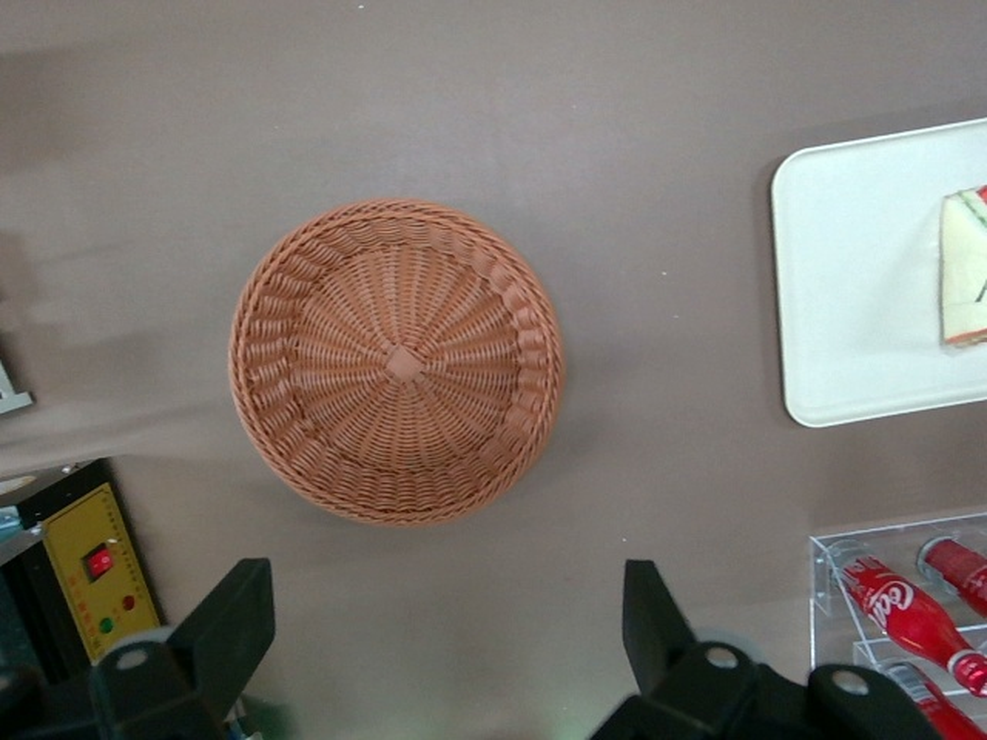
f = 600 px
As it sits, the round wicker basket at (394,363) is 57 millimetres tall.
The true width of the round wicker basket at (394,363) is 291 millimetres.
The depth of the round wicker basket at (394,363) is 567 millimetres.
